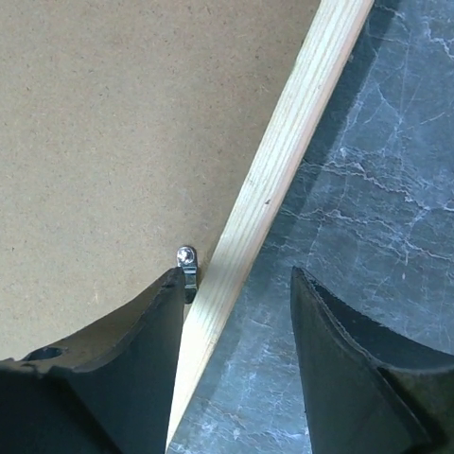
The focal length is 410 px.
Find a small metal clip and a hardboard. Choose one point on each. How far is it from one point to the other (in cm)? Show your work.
Small metal clip: at (187, 255), depth ≈ 16.6 cm
Hardboard: at (54, 122), depth ≈ 16.2 cm
Gap in the image plane ≈ 7.5 cm
Depth gap = 16.6 - 16.2 = 0.4 cm
Straight-line distance = sqrt(gap in the image plane^2 + depth gap^2) = sqrt(7.5^2 + 0.4^2) = 7.5 cm
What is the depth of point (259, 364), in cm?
18.2
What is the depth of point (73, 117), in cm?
16.1
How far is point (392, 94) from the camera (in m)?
0.147
